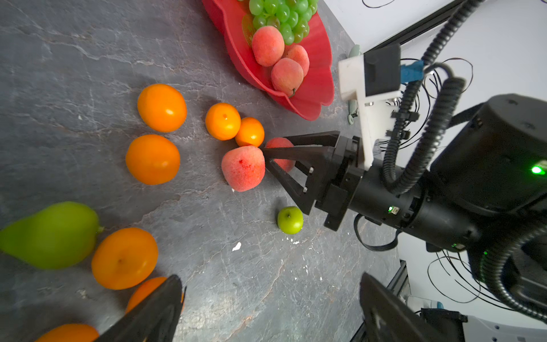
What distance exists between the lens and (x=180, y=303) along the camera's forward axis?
0.308 ft

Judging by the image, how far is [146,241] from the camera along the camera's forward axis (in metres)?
0.118

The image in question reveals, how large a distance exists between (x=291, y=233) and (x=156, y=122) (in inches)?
6.75

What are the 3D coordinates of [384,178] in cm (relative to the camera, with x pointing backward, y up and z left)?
(-16.8, -0.4, -9.9)

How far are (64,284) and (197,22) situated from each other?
0.230 meters

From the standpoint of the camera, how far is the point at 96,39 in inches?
5.38

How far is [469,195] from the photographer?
5.34 inches

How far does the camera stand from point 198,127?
18.3 cm

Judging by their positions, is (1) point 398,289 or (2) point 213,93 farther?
(1) point 398,289

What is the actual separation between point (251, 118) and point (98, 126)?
4.85 inches

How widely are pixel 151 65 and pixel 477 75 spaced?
83.8 centimetres

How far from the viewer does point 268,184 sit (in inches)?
9.44

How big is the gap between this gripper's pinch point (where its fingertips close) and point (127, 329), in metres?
0.058

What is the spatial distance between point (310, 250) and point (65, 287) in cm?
24.9

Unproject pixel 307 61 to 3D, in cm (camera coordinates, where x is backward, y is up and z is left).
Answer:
(-28.2, 15.3, -5.4)

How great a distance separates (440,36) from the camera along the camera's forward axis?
116 mm

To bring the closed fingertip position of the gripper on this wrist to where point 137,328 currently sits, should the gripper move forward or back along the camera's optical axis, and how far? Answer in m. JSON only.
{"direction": "back", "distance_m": 0.032}

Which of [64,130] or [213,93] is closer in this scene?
[64,130]

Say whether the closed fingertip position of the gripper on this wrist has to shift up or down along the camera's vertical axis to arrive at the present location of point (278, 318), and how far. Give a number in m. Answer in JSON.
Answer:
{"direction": "down", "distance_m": 0.103}

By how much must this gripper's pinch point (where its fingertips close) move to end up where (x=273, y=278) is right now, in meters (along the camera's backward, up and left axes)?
(-0.125, -0.063, -0.002)

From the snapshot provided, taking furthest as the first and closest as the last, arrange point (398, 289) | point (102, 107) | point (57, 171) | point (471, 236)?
1. point (398, 289)
2. point (471, 236)
3. point (102, 107)
4. point (57, 171)

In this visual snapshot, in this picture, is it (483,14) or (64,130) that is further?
(483,14)

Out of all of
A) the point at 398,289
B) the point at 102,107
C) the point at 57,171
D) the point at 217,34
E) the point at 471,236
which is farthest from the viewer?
the point at 398,289

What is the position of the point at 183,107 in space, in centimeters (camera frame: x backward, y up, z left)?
(-14.9, 4.8, 6.9)

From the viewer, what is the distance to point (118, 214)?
0.130 meters

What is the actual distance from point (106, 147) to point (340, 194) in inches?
7.13

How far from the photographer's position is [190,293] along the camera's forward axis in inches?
6.07
